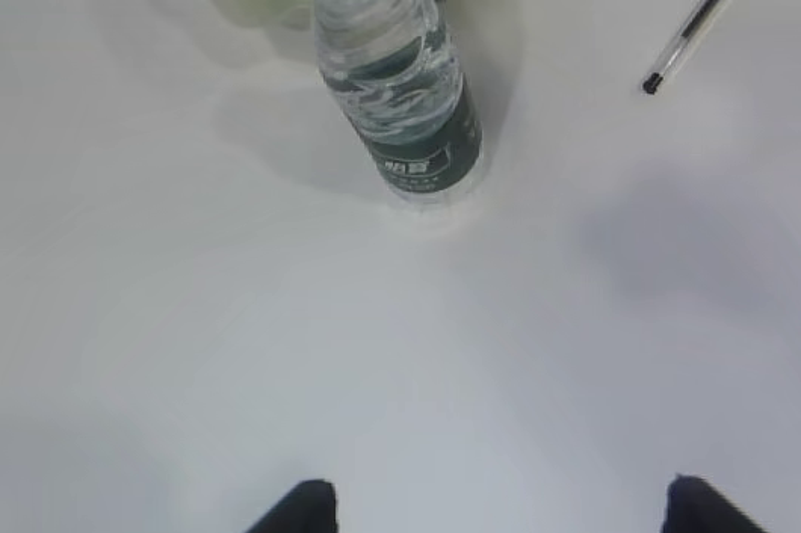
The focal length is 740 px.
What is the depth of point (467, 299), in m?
0.404
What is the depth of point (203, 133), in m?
0.452
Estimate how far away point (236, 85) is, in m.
0.457
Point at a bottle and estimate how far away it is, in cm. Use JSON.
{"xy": [390, 68], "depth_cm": 29.7}
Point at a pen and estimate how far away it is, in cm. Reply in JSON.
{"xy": [673, 53], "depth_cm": 42.1}
